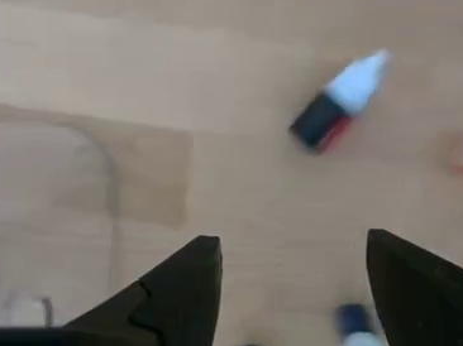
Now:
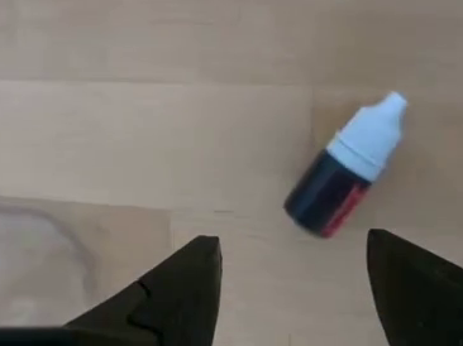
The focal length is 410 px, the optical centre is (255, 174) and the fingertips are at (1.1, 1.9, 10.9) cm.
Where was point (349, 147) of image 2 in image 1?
[341, 87]
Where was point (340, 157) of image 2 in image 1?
[334, 94]
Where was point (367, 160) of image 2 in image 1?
[352, 101]
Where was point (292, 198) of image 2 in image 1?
[295, 122]
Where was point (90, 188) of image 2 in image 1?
[127, 109]
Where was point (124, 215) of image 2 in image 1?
[153, 134]
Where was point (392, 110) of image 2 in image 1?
[372, 65]
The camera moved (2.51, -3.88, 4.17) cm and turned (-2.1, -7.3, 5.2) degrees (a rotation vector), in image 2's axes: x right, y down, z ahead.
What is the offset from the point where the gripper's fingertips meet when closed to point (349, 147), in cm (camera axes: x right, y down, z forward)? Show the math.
Match in image 1: (341, 87)
Lens distortion: small
Corrected for the turn = (341, 87) rotated by (2.1, 7.3, -5.2) degrees = (389, 58)
Parallax in y = 58 − 147 = -89 px
Pixels from centre = 58 − 174 = -116 px
Depth = (focal length × move down − pixels from centre × move ahead) ÷ parallax = (410 × (-3.88) − (-116) × 4.17) ÷ (-89) = (-1590.8 − (-483.72)) ÷ (-89) = -1107.08 ÷ (-89) = 12.4 cm
Right of the camera = (x − centre x) × depth ÷ focal length = (349 − 255) × 12.4 ÷ 410 = 2.8 cm
Down from the camera = (y − centre y) × depth ÷ focal length = (147 − 174) × 12.4 ÷ 410 = -0.8 cm
Offset = (right, down, depth) − fingertips = (2.8, -0.8, 12.4) − (1.1, 1.9, 10.9) = (1.7, -2.7, 1.5) cm
Between the fingers? no
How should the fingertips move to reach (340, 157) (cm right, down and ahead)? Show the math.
Match in image 1: (334, 94)
Lens distortion: small
Corrected for the turn = (334, 94) rotated by (2.1, 7.3, -5.2) degrees = (382, 66)
Parallax in y = 66 − 157 = -91 px
Pixels from centre = 66 − 174 = -108 px
Depth = (focal length × move down − pixels from centre × move ahead) ÷ parallax = (410 × (-3.88) − (-108) × 4.17) ÷ (-91) = (-1590.8 − (-450.36)) ÷ (-91) = -1140.44 ÷ (-91) = 12.5 cm
Right of the camera = (x − centre x) × depth ÷ focal length = (340 − 255) × 12.5 ÷ 410 = 2.6 cm
Down from the camera = (y − centre y) × depth ÷ focal length = (157 − 174) × 12.5 ÷ 410 = -0.5 cm
Offset = (right, down, depth) − fingertips = (2.6, -0.5, 12.5) − (1.1, 1.9, 10.9) = (1.5, -2.4, 1.6) cm
Between the fingers? no
